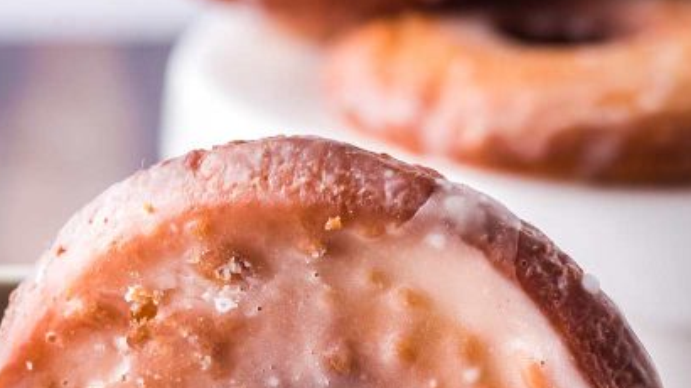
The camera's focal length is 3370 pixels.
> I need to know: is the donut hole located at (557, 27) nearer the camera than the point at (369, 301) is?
no
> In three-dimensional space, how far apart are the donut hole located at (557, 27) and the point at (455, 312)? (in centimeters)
about 32.2 centimeters
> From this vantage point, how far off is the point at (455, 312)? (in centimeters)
about 41.8 centimeters
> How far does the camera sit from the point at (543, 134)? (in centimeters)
about 64.4 centimeters
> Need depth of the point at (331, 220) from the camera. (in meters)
about 0.416 meters
